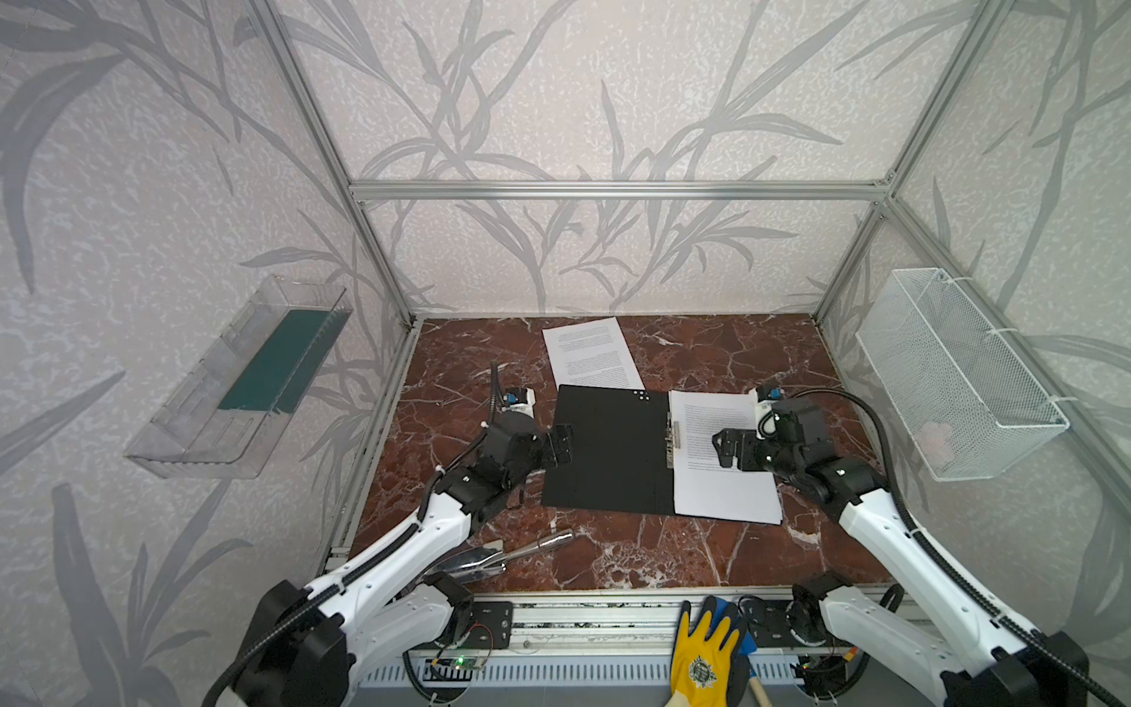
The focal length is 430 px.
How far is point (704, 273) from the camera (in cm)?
118.1
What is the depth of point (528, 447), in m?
0.650
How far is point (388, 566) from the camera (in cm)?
47.1
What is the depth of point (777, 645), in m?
0.734
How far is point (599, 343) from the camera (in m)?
1.180
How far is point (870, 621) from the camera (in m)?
0.573
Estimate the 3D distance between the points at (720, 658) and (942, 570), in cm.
40.0
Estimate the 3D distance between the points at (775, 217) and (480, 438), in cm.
86.6
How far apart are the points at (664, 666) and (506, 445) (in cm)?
47.2
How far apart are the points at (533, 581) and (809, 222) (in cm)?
101.4
